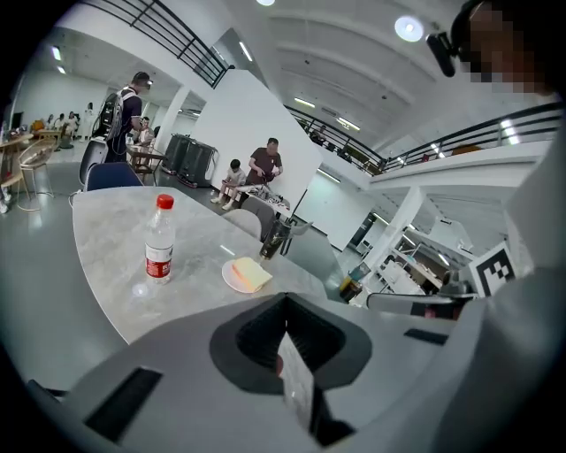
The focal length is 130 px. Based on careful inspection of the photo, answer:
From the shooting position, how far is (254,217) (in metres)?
0.925

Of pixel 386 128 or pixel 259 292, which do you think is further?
pixel 386 128

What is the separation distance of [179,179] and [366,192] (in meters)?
5.656

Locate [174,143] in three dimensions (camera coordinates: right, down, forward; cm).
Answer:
(-280.2, -214.5, 253.0)

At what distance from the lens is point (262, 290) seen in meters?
0.435

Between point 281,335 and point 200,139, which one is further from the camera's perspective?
point 200,139

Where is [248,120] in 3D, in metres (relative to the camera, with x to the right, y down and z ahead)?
(-0.862, -2.670, 2.773)

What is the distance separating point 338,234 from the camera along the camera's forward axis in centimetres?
512.5

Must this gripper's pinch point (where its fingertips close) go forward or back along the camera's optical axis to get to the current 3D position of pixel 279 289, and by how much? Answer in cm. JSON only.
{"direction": "forward", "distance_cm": 37.1}

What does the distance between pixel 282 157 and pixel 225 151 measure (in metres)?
1.537

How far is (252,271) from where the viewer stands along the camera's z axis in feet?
1.509

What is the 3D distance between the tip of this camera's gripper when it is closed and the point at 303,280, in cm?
56.3

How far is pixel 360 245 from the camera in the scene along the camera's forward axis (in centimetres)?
514.7

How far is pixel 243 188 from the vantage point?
1871 mm

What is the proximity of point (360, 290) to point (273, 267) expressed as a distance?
2.038 m

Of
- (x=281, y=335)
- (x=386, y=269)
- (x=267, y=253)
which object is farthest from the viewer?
(x=386, y=269)

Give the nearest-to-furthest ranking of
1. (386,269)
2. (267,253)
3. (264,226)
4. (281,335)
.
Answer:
(281,335) < (267,253) < (264,226) < (386,269)

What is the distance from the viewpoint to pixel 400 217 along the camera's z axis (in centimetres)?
189.4

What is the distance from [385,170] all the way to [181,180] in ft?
19.368

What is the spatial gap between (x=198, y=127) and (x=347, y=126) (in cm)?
509.7

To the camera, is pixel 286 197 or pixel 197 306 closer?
pixel 197 306

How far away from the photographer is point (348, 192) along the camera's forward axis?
4.708 meters

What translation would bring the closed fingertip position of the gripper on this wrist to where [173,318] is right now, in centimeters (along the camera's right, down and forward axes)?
(-24.7, 14.7, 9.6)

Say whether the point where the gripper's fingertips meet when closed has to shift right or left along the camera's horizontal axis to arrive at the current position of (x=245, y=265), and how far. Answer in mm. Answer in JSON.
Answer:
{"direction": "left", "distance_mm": 146}

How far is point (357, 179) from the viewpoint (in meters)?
3.885

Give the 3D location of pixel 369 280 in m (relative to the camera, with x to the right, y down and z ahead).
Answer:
(1.569, 0.977, 2.087)

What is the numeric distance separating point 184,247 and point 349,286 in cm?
231.4
